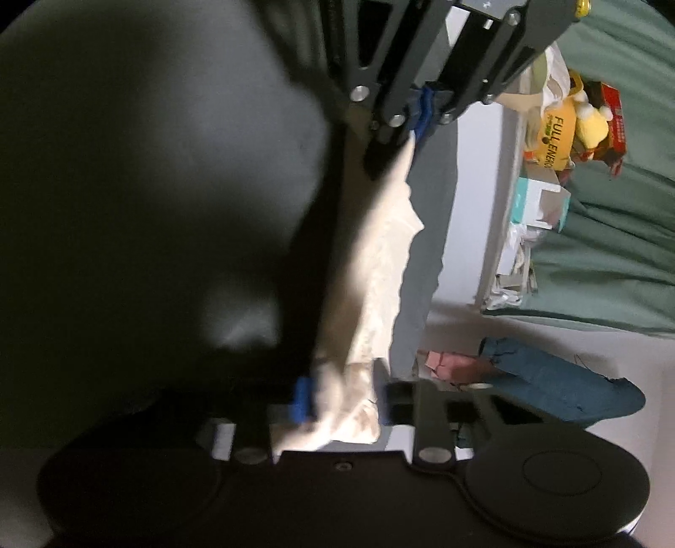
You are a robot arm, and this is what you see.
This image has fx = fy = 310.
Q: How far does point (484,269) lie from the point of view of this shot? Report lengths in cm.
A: 101.1
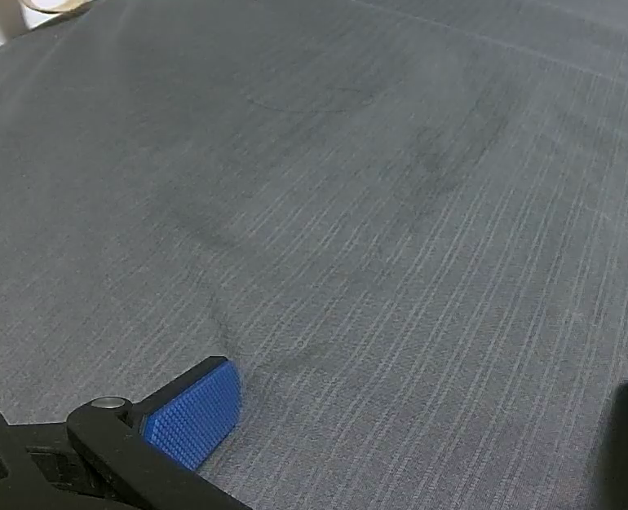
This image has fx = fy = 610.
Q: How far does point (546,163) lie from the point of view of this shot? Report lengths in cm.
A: 22.8
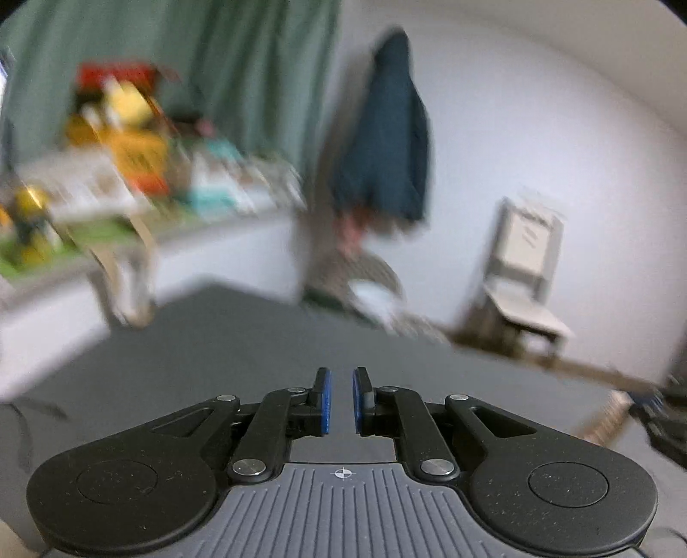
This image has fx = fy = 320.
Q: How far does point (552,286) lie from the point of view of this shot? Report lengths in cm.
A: 168.3
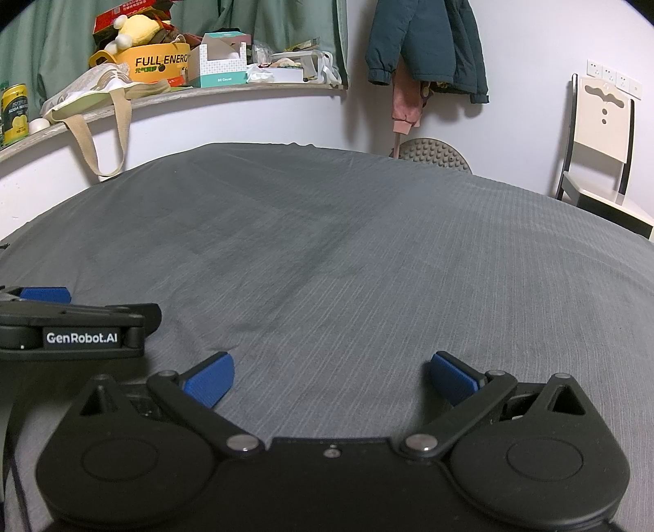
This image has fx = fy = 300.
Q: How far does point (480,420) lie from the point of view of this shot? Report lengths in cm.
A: 6.3
